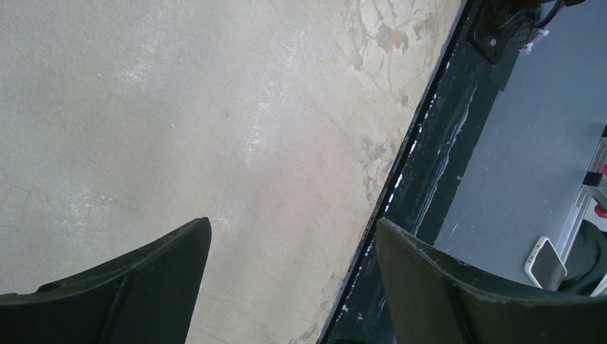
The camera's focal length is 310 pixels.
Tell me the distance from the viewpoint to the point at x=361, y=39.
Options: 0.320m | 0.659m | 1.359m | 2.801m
0.320m

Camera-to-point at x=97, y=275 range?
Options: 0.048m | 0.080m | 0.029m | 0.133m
0.080m

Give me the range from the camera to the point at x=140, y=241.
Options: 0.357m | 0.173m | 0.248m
0.248m

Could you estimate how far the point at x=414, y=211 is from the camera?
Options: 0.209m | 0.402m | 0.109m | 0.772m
0.402m

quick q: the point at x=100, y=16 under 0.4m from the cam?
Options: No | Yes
Yes

